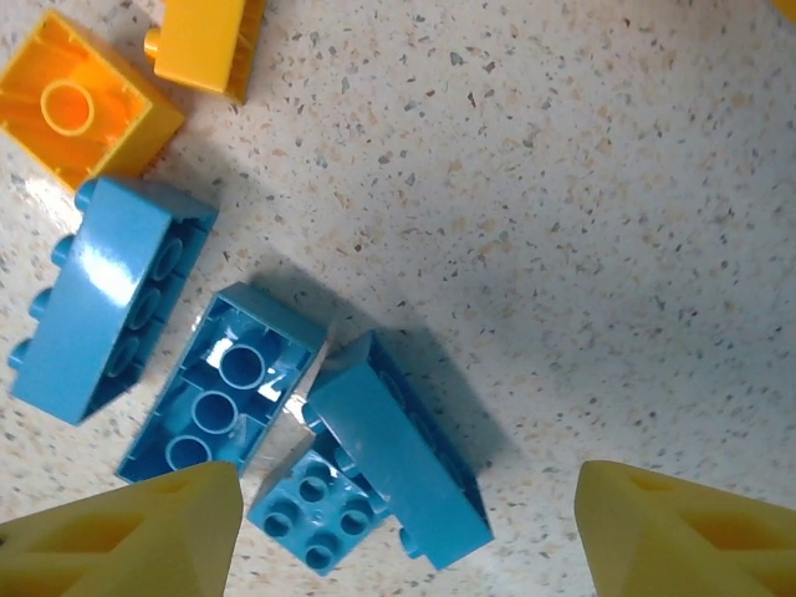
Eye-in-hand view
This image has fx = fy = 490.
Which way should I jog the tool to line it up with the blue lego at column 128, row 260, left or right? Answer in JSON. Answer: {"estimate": "left"}
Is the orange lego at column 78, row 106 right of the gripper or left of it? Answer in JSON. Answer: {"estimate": "left"}
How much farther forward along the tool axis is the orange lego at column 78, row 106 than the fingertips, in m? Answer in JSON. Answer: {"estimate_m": 0.064}
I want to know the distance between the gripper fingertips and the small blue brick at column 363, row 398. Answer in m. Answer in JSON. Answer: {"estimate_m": 0.036}
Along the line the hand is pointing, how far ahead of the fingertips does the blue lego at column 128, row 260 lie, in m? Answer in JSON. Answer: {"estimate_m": 0.042}
